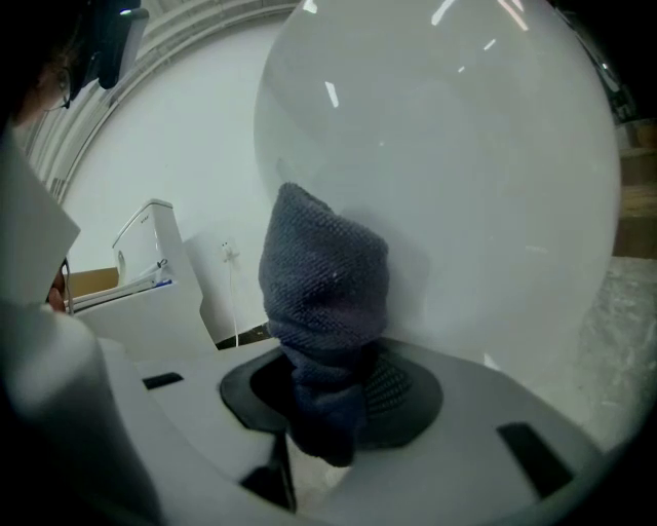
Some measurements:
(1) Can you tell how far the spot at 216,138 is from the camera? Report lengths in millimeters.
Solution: 509 mm.
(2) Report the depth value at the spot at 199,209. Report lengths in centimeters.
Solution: 52.8 cm.
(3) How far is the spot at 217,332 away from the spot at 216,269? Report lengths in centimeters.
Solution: 28.5 cm.
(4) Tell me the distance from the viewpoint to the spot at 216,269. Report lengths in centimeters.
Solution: 55.4 cm.
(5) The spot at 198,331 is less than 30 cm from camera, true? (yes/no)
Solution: No.
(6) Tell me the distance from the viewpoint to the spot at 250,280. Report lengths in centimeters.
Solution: 57.9 cm.
